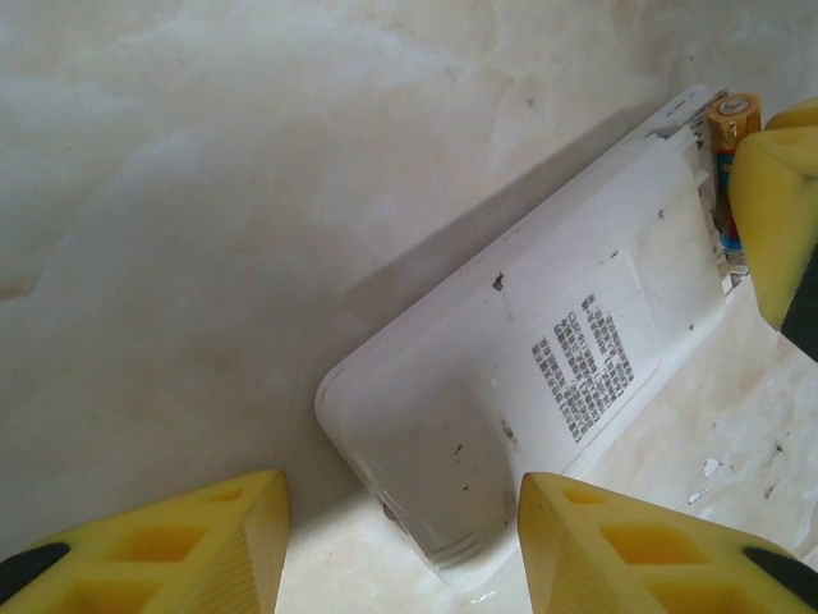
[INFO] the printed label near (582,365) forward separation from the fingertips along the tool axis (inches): 0.7
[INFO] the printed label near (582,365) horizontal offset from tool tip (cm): right by 3.5
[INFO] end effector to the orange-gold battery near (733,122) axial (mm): 50
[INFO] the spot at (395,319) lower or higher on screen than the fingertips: higher
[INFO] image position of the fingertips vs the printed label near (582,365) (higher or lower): lower
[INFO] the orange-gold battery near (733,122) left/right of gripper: right
